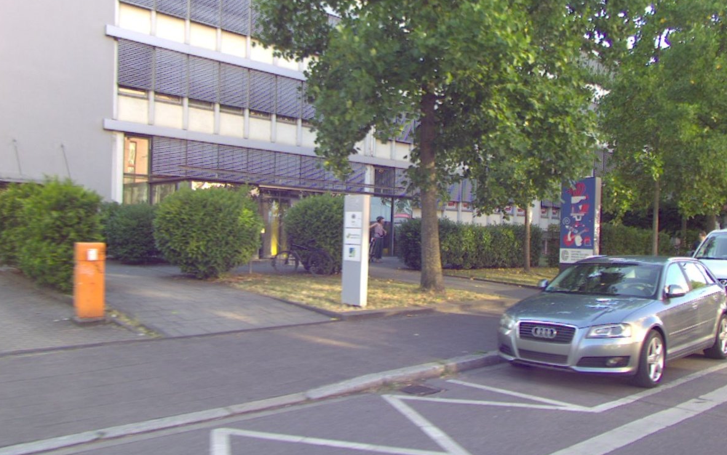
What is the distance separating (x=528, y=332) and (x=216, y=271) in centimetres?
881

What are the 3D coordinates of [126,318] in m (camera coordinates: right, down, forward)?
(-3.61, 1.32, 9.02)

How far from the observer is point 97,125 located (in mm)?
21803

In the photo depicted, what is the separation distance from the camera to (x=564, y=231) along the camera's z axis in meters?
17.7

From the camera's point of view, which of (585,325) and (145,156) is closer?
(585,325)

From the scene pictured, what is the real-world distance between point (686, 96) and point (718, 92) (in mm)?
4072

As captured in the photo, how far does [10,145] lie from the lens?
19779 mm

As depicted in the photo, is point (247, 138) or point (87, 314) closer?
point (87, 314)

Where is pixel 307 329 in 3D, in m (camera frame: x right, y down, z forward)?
(-0.85, 1.49, 9.16)

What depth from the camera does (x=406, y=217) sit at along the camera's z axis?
67.9ft

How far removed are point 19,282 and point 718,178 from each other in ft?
77.7

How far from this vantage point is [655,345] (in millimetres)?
7012

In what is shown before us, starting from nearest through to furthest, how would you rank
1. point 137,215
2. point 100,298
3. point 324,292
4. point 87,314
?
point 87,314, point 100,298, point 324,292, point 137,215

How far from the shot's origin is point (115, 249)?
17596 mm

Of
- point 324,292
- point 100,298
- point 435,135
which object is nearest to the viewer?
point 100,298

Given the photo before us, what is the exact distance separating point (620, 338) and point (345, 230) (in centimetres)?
600

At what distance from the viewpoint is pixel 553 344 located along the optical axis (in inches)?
272

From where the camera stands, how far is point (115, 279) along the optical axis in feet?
43.3

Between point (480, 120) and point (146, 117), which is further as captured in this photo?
point (146, 117)

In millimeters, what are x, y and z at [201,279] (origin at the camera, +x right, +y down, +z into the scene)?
(-3806, 1160, 14034)

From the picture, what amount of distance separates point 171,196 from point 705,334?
10.7 metres

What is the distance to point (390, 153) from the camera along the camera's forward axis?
32.5 m

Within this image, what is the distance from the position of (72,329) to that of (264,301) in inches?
143
